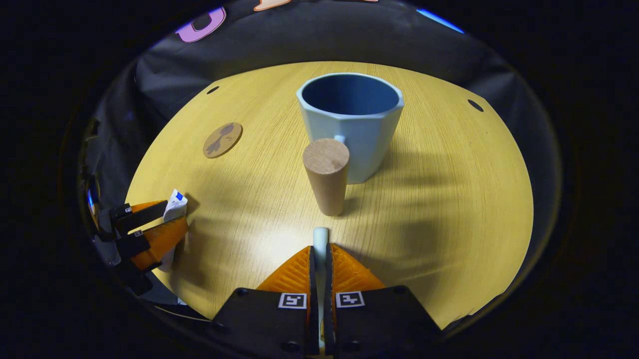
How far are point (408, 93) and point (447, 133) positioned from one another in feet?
0.433

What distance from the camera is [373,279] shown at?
8.2 centimetres

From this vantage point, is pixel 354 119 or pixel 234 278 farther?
pixel 234 278

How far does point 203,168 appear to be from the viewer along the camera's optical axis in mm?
210

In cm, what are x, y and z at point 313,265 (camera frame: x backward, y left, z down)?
(-10.6, 0.4, 6.9)

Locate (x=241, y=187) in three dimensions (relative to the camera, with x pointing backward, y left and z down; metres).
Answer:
(-0.185, 0.098, 0.005)

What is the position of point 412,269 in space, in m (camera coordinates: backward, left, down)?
(-0.121, -0.094, 0.098)

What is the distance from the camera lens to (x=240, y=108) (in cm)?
27.1

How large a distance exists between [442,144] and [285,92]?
306 mm

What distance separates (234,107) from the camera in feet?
0.917

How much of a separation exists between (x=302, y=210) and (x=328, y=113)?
11.3cm

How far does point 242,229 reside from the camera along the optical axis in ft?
0.527

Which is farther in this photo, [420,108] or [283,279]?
[420,108]

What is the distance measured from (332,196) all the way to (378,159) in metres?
0.068

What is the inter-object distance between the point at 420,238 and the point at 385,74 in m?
0.419

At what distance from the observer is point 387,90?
103 millimetres

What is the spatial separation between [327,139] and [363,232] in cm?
11.3

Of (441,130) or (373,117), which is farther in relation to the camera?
(441,130)

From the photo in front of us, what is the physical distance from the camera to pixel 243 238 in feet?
0.512

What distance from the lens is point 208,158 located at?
0.219m

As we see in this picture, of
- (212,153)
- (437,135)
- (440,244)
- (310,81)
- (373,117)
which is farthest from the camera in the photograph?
(212,153)

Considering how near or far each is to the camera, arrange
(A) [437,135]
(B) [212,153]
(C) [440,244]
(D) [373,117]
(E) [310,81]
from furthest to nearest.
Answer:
(B) [212,153], (A) [437,135], (C) [440,244], (E) [310,81], (D) [373,117]

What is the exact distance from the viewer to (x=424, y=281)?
0.363 feet
